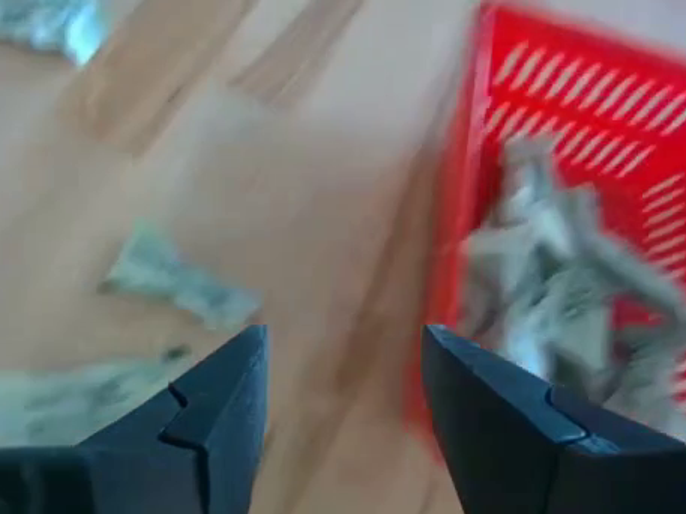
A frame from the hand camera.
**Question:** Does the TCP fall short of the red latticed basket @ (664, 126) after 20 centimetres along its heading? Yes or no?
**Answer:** no

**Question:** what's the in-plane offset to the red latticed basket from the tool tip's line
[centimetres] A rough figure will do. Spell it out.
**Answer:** thirteen centimetres to the right and four centimetres up

